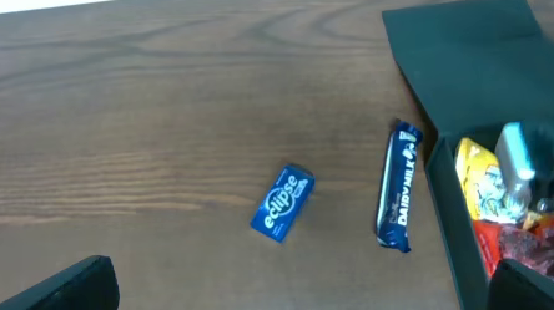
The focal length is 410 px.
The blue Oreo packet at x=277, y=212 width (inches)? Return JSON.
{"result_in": 1.5}
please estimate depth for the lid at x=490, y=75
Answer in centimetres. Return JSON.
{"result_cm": 47.4}
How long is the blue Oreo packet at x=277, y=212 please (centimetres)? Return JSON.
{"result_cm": 8.0}
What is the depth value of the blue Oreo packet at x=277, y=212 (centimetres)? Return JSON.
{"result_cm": 43.0}
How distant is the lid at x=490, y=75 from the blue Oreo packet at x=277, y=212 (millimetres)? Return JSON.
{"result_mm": 294}
